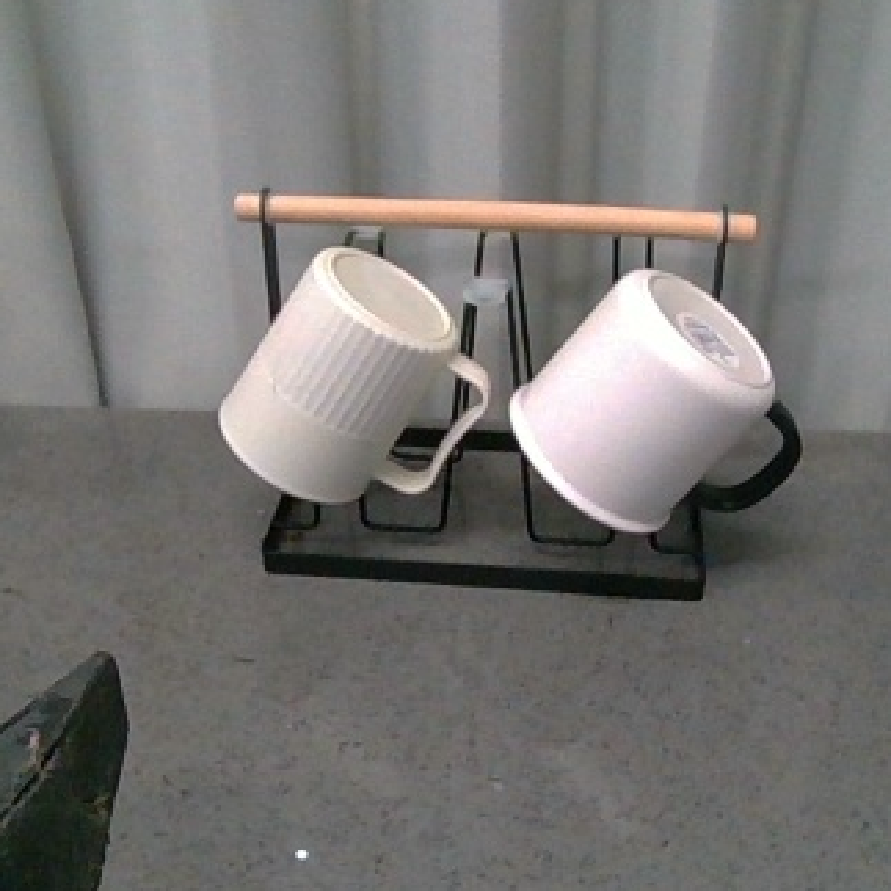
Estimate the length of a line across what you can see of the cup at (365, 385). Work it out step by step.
Physical span ≈ 11.7 cm
Opposite edges: (292, 494), (429, 290)
Span in the image = sqrt((429 - 292)^2 + (494 - 290)^2) = 246 px
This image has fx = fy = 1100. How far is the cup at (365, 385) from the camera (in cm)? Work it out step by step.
Distance = focal length * physical span / span in the image = 1100 * 11.7 / 246 = 52.3 cm
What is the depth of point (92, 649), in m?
0.519
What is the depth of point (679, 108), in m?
0.615
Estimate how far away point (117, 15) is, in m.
0.596
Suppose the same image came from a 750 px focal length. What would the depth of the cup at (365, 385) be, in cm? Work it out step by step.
Distance = focal length * physical span / span in the image = 750 * 11.7 / 246 = 35.7 cm
